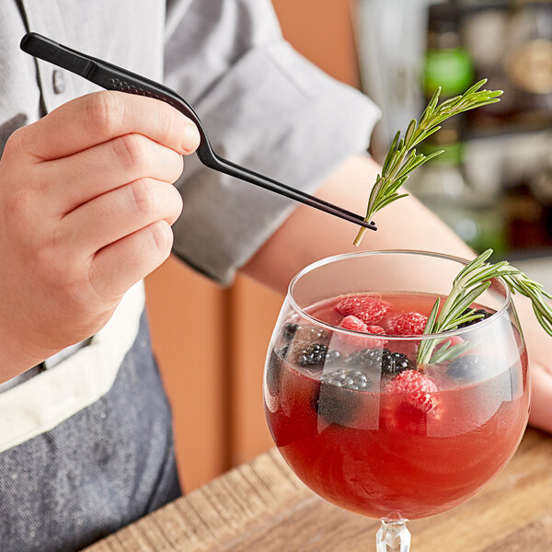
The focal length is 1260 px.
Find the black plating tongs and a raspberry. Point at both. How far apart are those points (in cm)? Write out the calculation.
Black plating tongs: pixel (167, 96), depth ≈ 50.0 cm
Raspberry: pixel (363, 308), depth ≈ 54.9 cm
Difference in the image plane ≈ 11.8 cm
Depth difference = 54.9 - 50.0 = 4.9 cm
Straight-line distance = sqrt(difference in the image plane^2 + depth difference^2) = sqrt(11.8^2 + 4.9^2) = 12.8 cm
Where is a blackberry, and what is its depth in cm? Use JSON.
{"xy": [380, 361], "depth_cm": 50.1}
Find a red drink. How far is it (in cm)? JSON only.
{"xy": [390, 422], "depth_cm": 50.4}
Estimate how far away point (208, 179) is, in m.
0.765
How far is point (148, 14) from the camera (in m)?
0.704
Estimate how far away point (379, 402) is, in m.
0.504
